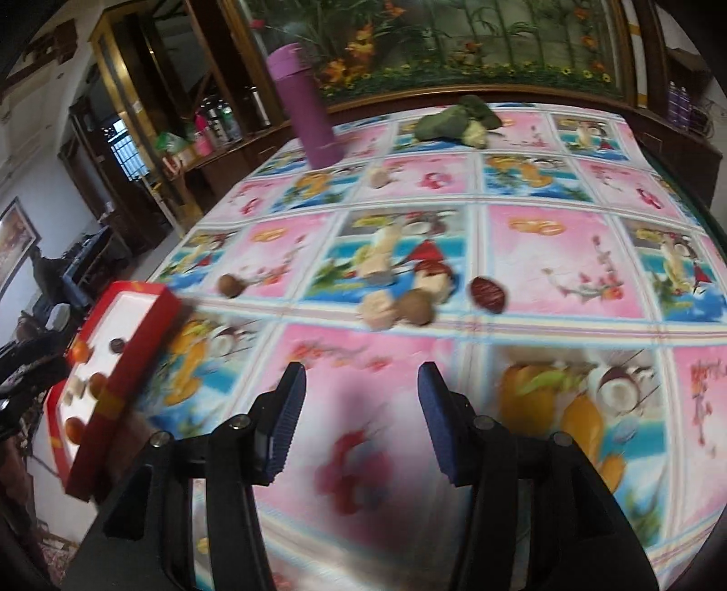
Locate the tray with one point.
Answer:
[123, 373]

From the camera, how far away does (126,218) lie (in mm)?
2557

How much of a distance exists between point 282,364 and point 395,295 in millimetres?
92

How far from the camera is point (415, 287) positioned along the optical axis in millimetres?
176

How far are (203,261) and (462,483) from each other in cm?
37.8

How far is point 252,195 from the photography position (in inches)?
17.17

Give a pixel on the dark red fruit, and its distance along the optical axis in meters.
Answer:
[487,294], 0.157 meters

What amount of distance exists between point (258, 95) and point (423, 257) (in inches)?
59.40

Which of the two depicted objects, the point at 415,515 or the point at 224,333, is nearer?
the point at 415,515

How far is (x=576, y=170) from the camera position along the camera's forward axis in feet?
0.802

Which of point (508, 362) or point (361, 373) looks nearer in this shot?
point (508, 362)

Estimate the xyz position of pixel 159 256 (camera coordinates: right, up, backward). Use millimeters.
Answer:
(-2328, 503, -2610)

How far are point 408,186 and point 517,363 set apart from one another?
0.235 metres

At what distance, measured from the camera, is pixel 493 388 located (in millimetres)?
132

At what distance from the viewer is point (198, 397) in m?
0.182

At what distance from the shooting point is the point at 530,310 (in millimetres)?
155

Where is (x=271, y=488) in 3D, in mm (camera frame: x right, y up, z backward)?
(-49, -104, -124)

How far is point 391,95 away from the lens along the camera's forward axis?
96.6 centimetres

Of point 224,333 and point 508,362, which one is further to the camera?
point 224,333
